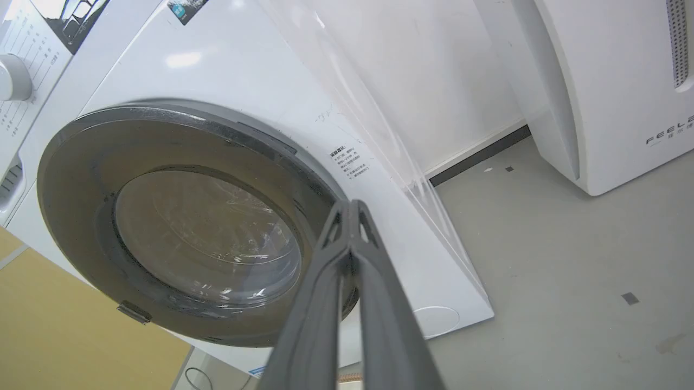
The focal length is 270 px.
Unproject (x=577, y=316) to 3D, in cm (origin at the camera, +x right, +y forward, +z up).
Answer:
(41.6, 46.6, -22.5)

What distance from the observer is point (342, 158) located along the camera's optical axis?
34.5 cm

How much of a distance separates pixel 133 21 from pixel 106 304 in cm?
107.3

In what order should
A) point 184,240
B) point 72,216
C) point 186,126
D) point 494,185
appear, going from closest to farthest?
point 186,126 < point 72,216 < point 184,240 < point 494,185

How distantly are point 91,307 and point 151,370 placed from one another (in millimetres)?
314

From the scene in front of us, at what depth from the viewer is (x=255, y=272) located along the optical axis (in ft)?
1.669

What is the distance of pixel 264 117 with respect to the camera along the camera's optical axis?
1.057 feet

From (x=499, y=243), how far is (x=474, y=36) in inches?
21.42

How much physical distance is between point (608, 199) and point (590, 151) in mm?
159

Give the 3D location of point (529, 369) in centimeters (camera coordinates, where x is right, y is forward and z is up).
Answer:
(32.0, 45.4, -31.3)

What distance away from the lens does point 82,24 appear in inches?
10.68

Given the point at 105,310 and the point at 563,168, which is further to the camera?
the point at 105,310

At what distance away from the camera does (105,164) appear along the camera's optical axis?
0.330m

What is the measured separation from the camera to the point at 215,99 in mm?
313

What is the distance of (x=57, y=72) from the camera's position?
0.982 ft

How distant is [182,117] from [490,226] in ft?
2.414

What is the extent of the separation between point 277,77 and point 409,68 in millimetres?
565

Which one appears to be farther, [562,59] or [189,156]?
[562,59]

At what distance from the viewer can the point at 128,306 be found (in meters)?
0.463

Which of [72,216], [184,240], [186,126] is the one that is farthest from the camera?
[184,240]

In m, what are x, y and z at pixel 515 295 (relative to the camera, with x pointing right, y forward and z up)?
(0.356, 0.557, -0.219)

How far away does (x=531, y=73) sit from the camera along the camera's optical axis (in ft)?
1.712

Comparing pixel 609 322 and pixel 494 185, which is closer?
pixel 609 322
